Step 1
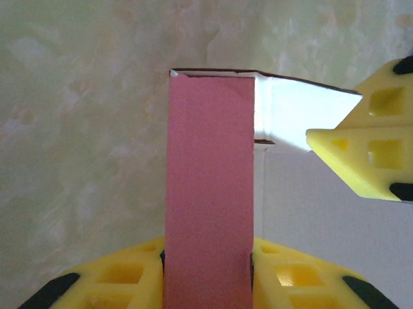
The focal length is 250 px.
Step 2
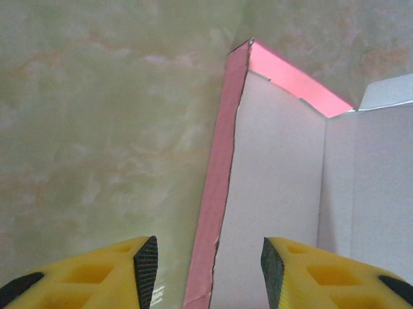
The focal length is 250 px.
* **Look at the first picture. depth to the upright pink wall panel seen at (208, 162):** 3 in.
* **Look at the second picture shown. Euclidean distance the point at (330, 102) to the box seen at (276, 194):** 4 in.
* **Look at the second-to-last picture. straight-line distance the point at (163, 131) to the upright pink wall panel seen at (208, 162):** 4 in.
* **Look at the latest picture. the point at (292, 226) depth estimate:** 9 in.
